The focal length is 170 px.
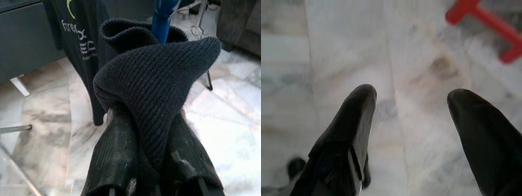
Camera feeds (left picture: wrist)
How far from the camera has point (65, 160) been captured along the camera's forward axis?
2.708ft

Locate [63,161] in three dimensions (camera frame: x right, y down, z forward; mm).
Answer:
(-349, 324, 823)

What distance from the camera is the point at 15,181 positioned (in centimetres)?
78.4

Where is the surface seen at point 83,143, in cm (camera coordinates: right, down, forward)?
(-26.2, 24.9, 87.2)

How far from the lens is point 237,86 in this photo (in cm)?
103.1

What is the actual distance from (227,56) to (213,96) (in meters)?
0.43

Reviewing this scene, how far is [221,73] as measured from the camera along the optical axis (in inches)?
43.83

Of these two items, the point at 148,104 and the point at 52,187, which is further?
the point at 52,187

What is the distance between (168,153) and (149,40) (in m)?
0.05

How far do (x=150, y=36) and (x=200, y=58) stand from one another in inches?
1.00

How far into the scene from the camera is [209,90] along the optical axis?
1.03 m

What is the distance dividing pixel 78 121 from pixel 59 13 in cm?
61.6

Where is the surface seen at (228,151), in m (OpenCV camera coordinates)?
(0.463, 0.263, 0.787)

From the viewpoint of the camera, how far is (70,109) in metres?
1.02

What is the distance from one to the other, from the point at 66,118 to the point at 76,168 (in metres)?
0.31

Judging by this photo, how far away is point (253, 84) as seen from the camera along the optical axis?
1029 mm

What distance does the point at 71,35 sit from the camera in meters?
0.54

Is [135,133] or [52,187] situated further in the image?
[52,187]

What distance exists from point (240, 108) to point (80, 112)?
3.061 feet

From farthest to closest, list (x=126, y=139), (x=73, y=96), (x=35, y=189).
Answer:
(x=73, y=96) → (x=35, y=189) → (x=126, y=139)

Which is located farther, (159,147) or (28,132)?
(28,132)

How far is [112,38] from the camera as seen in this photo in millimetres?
75

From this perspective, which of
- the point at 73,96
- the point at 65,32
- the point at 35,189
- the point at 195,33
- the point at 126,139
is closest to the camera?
the point at 126,139
